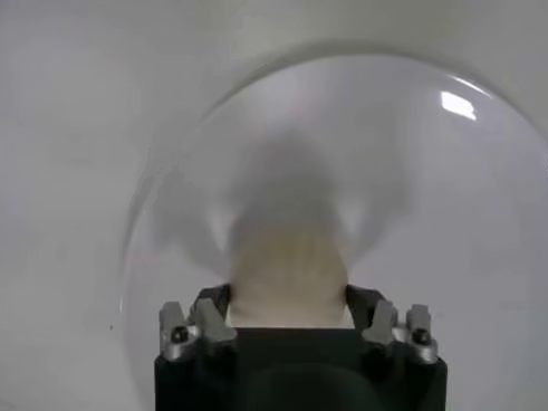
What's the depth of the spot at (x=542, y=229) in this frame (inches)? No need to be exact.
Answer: It's roughly 10 in from the lens.
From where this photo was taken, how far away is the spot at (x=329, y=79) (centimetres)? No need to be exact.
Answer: Depth: 23 cm.
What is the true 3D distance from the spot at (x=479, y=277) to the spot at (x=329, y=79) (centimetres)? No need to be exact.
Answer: It comes to 17 cm.
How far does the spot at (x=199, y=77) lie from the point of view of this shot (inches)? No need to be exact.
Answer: Maybe 10 in.
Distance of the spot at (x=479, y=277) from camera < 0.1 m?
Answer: nope
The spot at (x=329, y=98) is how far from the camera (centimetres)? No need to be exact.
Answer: I'd say 23 cm.
